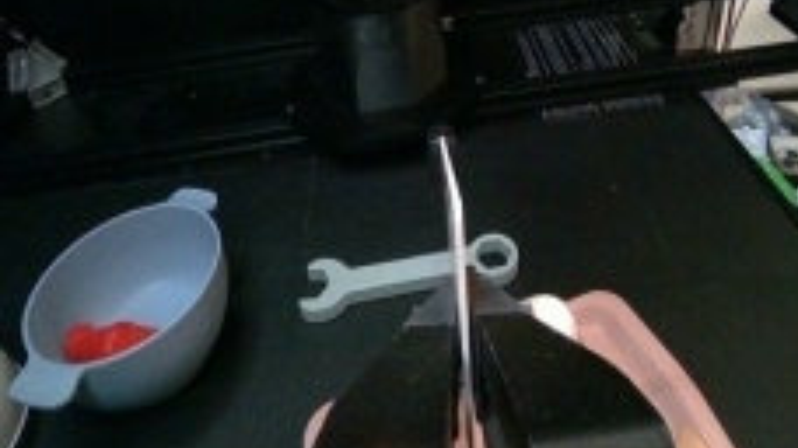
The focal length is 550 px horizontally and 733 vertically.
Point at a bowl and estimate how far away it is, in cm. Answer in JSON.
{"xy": [162, 267], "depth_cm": 42.7}
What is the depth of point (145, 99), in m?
0.673
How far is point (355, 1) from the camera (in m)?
0.531
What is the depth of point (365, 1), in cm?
53.1
